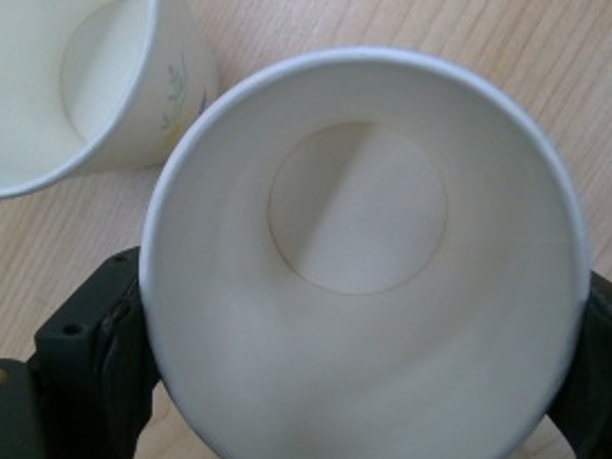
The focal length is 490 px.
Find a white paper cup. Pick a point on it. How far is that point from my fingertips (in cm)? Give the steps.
Where the fingertips would meet: pixel (328, 277), depth ≈ 11.2 cm
White paper cup: pixel (366, 265), depth ≈ 14.4 cm
Forward = object depth − fingertip depth = 14.4 − 11.2 = 3.2 cm
Right of the fingertips ≈ 1.4 cm
Down from the fingertips ≈ -0.3 cm
Straight-line distance = √(forward² + right² + down²) = √(3.2² + 1.4² + (-0.3)²) = 3.5 cm
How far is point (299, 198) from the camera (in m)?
0.143
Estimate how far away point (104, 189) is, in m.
0.169
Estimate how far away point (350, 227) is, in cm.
14.1
